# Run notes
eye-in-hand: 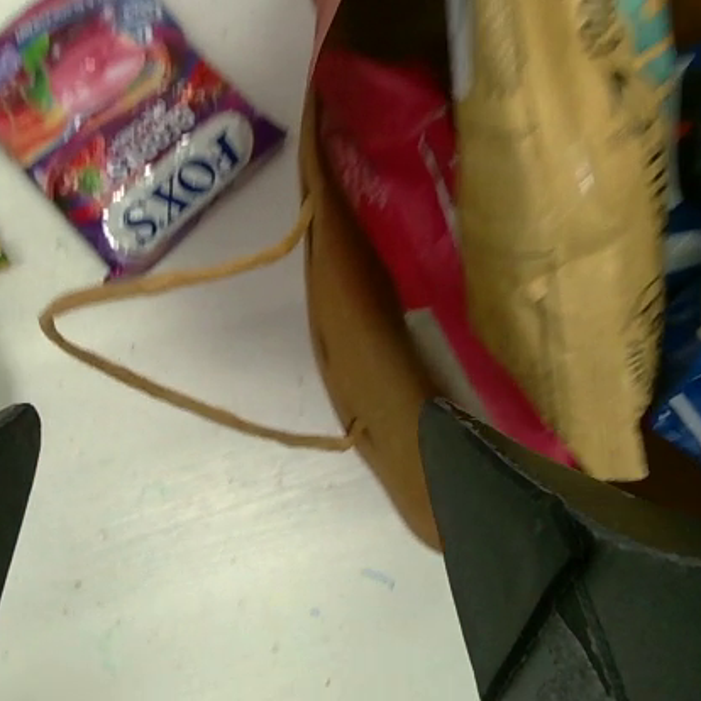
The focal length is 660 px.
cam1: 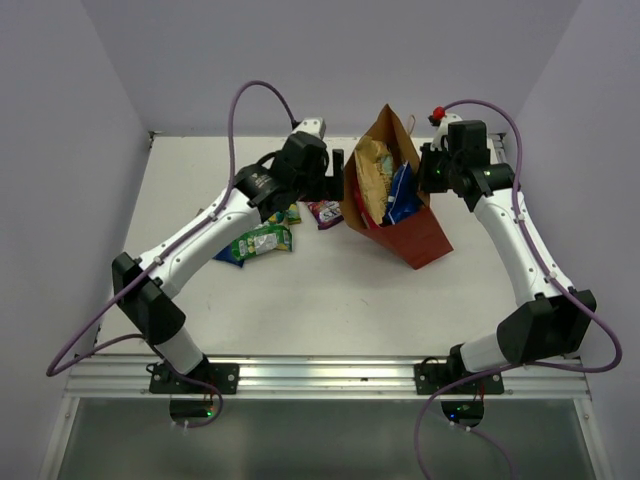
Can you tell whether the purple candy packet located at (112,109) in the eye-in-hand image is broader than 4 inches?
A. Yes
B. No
A
